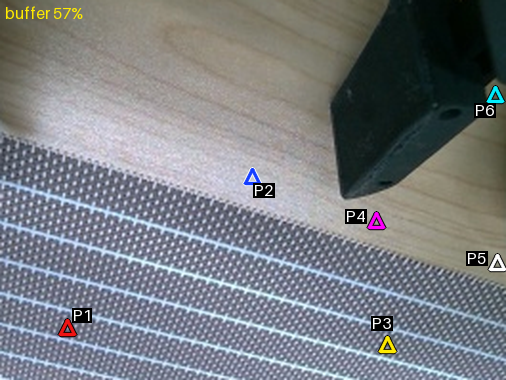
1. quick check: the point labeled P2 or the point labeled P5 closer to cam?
the point labeled P2
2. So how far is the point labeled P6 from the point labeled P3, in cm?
roughly 8.3 cm
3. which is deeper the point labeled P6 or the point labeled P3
the point labeled P3
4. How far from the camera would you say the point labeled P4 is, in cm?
roughly 11.9 cm
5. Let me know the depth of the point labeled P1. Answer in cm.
roughly 12.5 cm
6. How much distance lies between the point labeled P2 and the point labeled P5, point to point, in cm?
roughly 7.8 cm
